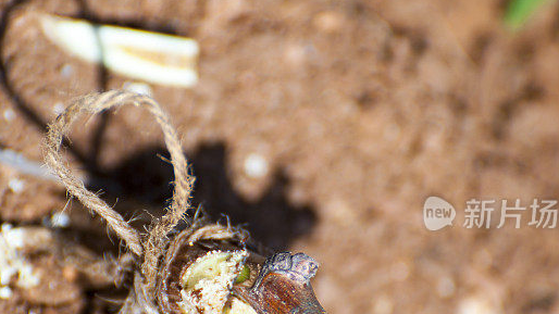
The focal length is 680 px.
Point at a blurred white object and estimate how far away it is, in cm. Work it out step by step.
Location: (126, 50)
Opposite edges: (40, 25), (195, 68)
Span in the image = sqrt((195 - 40)**2 + (68 - 25)**2) = 161 px
Real span ~ 3.8 cm
Distance = focal length * real span / span in the image = 680 * 3.8 / 161 = 16.0 cm
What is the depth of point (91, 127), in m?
0.16
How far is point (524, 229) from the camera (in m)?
0.20
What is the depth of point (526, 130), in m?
0.21
